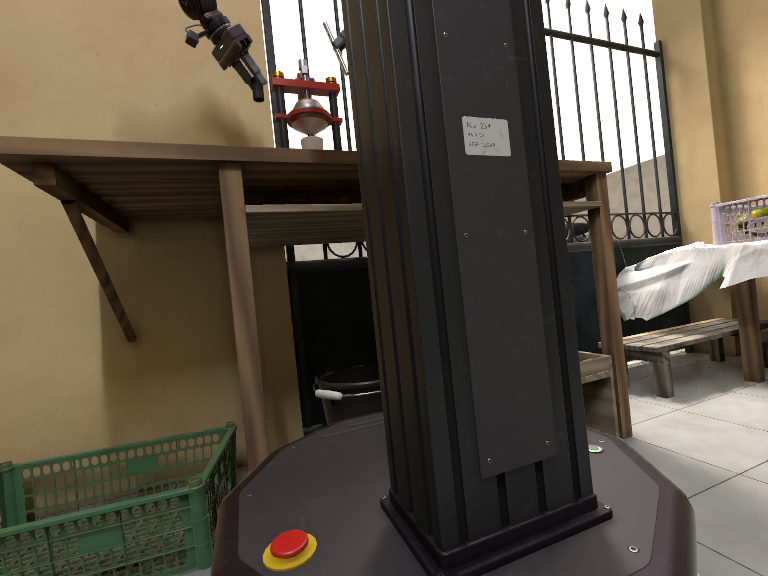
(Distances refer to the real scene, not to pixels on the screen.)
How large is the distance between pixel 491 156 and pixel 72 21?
1310mm

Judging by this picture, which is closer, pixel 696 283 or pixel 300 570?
pixel 300 570

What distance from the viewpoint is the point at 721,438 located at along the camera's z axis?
3.283 ft

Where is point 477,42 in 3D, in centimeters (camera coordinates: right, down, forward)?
(7.9, -20.8, 31.8)

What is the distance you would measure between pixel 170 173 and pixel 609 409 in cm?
123.1

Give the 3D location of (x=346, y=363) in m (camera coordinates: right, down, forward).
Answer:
(-0.127, 0.255, 1.268)

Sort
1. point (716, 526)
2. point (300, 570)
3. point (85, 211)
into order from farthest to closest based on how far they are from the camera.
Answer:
point (85, 211), point (716, 526), point (300, 570)

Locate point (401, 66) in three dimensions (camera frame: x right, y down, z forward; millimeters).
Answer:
(14, -174, 294)

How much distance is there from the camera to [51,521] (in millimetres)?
626

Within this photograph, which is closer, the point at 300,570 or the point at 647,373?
the point at 300,570

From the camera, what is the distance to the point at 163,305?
3.488 feet

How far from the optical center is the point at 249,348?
703 millimetres

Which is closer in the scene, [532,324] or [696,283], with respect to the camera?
[532,324]

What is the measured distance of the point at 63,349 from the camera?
977 mm

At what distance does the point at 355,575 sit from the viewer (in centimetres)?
30.1

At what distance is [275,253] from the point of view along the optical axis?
1.180 m

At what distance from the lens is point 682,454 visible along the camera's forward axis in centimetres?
93.9

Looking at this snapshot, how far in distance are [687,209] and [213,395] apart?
2.304 meters

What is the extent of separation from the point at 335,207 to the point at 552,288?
51.7cm

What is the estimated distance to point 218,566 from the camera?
1.093ft

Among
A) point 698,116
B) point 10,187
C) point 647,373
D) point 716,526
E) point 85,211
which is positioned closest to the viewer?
point 716,526

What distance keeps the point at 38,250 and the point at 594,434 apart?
1.296 m

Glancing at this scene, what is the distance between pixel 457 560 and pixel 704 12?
101.72 inches
